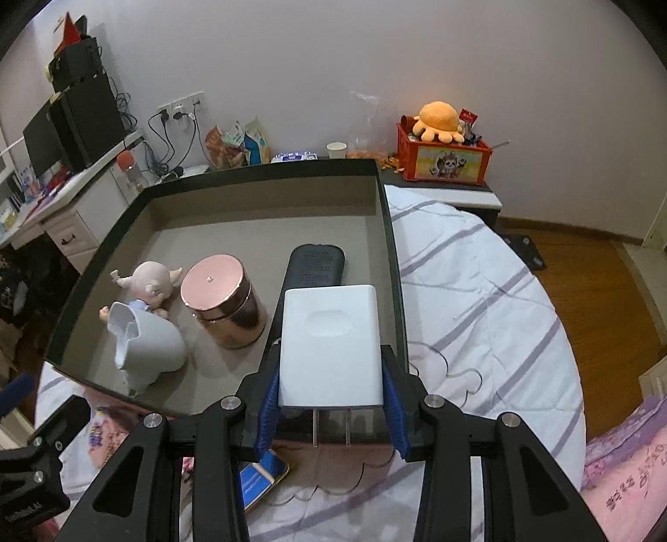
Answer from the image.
Operator: Tell which is farther away: the point at (324, 154) or the black remote @ (314, 266).
1. the black remote @ (314, 266)
2. the point at (324, 154)
Robot: 2
Operator: Tell which is farther away: the point at (413, 319) or the white holder @ (147, 349).
1. the point at (413, 319)
2. the white holder @ (147, 349)
Robot: 1
Operator: Tell which is farther away: the white plug charger @ (331, 344) or the orange plush @ (439, 119).
1. the orange plush
2. the white plug charger
Robot: 1
Operator: Tell which is farther away: the copper jar @ (223, 301) or the striped white bedspread @ (487, 301).
1. the copper jar
2. the striped white bedspread
Robot: 2
Operator: Tell which is farther away: the point at (364, 393) or the point at (337, 89).
1. the point at (337, 89)
2. the point at (364, 393)
Robot: 1
Operator: Tell which is farther away: the point at (237, 204) or the point at (454, 136).
1. the point at (237, 204)
2. the point at (454, 136)
Robot: 2
